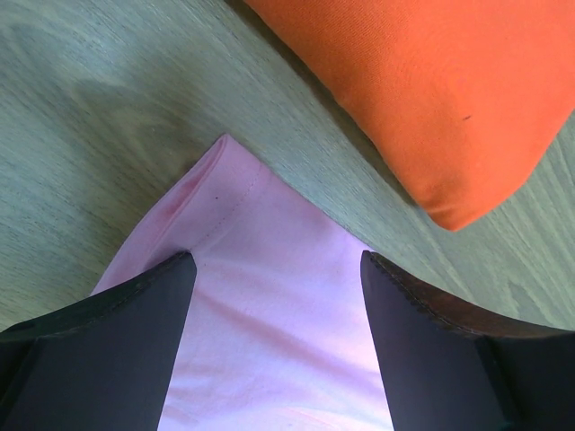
what's the real distance point (x=229, y=248) to point (x=304, y=264)
=> About 1.5 inches.
the camera and point (x=229, y=248) less than 10 inches apart?
=> Yes.
whether point (x=240, y=351) is farther from the viewer than point (x=442, y=83)
=> Yes.
Which one is closer to the lens, point (x=491, y=256) or point (x=185, y=371), in this image?
=> It's point (x=185, y=371).
Say the depth of point (x=304, y=264).
=> Maybe 6.7 inches.
How far away from the viewer does point (x=381, y=323) sit?
=> Approximately 4.7 inches.
